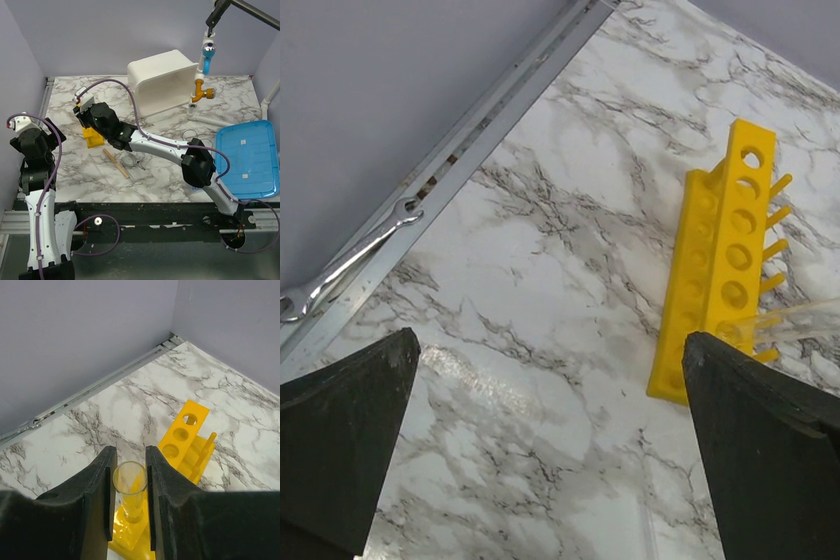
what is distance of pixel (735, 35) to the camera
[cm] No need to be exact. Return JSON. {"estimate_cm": 56}
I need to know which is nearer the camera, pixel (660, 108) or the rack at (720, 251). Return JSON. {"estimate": "rack at (720, 251)"}
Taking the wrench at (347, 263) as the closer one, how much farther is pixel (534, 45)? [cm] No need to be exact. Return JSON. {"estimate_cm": 13}
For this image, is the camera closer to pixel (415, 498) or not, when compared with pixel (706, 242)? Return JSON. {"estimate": true}
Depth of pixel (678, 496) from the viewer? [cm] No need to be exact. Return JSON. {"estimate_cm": 36}
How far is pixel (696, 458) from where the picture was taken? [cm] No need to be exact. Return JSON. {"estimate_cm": 38}
